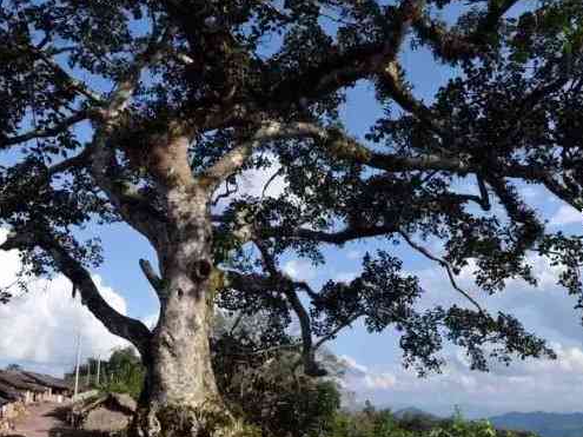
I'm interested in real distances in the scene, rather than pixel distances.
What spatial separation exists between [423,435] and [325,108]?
7.29m

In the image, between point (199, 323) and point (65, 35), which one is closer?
point (199, 323)

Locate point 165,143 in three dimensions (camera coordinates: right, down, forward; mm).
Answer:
(-1957, -1170, 10450)

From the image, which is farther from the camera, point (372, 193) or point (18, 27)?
point (372, 193)

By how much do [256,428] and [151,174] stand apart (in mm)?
4056

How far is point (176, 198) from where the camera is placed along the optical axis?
9783 mm

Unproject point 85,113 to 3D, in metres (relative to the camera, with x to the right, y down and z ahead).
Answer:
(-3.56, -1.81, 11.63)

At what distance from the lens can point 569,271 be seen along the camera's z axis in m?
11.2

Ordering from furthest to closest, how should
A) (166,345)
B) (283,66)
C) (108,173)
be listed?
(283,66) → (108,173) → (166,345)

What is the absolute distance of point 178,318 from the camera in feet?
29.2

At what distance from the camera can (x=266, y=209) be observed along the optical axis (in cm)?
1337

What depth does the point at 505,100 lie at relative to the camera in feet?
38.9

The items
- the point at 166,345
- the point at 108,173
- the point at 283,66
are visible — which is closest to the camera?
the point at 166,345

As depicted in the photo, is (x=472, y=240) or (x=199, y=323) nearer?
(x=199, y=323)

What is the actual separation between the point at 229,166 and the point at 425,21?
173 inches

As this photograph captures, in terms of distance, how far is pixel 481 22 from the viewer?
1132cm

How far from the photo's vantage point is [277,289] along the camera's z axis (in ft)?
39.5

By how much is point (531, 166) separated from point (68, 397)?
61766 mm

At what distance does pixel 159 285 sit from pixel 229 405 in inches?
79.4

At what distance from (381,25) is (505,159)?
10.7ft

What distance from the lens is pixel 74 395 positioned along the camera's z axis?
5791 centimetres

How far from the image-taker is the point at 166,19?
11.2m

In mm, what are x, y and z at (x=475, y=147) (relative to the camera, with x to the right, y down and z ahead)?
(3197, -1230, 11739)
